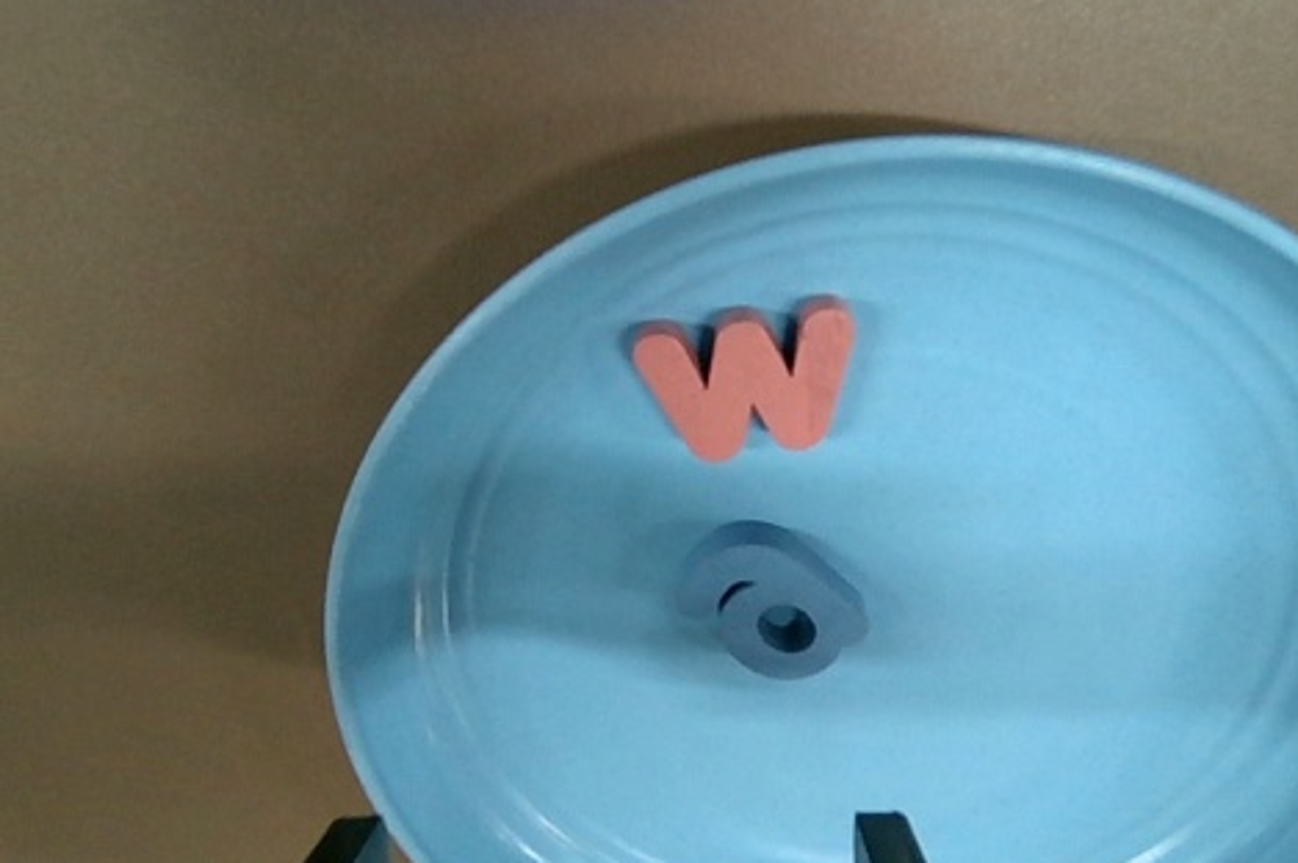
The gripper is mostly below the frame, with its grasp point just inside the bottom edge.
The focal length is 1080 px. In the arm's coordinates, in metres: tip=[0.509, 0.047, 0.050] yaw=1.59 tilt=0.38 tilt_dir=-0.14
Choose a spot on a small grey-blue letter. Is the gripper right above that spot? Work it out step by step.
Small grey-blue letter: pixel (776, 607)
Spot straight below the gripper: (649, 644)
Error right in the image ≈ 0.024 m
Error up in the image ≈ 0.011 m
Image right, in the arm's axes = (cos(yaw), sin(yaw)) = (cos(1.59), sin(1.59)) = (-0.019, 1.000)
Image up, in the arm's axes = (-sin(yaw), cos(yaw)) = (-1.000, -0.019)
Move = error right · image right + error up · image up = 0.024 · (-0.019, 1.000) + 0.011 · (-1.000, -0.019) = (-0.011, 0.024) m
New position = tip + move = (0.509, 0.047) + (-0.011, 0.024) = (0.498, 0.071) m
Length of the move = √((-0.011)² + 0.024²) = 0.026 m
Lined up (within 0.02 m)? 0.026 ≥ 0.02, so no
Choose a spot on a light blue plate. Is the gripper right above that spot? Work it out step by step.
Light blue plate: pixel (1130, 709)
Spot straight below the gripper: (649, 644)
Error right in the image ≈ 0.095 m
Error up in the image ≈ -0.015 m
Image right, in the arm's axes = (cos(yaw), sin(yaw)) = (cos(1.59), sin(1.59)) = (-0.019, 1.000)
Image up, in the arm's axes = (-sin(yaw), cos(yaw)) = (-1.000, -0.019)
Move = error right · image right + error up · image up = 0.095 · (-0.019, 1.000) + (-0.015) · (-1.000, -0.019) = (0.013, 0.095) m
New position = tip + move = (0.509, 0.047) + (0.013, 0.095) = (0.522, 0.142) m
Length of the move = √(0.013² + 0.095²) = 0.096 m
Lined up (within 0.02 m)? 0.096 ≥ 0.02, so no
